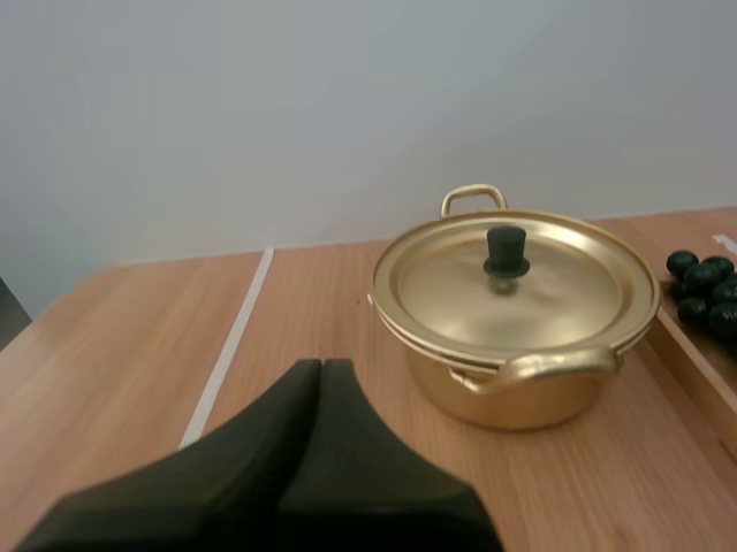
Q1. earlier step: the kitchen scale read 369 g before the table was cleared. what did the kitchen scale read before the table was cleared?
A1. it read 369 g.

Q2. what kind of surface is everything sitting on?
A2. a light brown wood-look tabletop

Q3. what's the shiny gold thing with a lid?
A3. it's a cooking pot with two side handles.

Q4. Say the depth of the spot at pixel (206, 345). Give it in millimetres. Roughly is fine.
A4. 373 mm

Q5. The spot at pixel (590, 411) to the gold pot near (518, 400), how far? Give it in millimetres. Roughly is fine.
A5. 70 mm

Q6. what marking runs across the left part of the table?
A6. there's a straight white line on it.

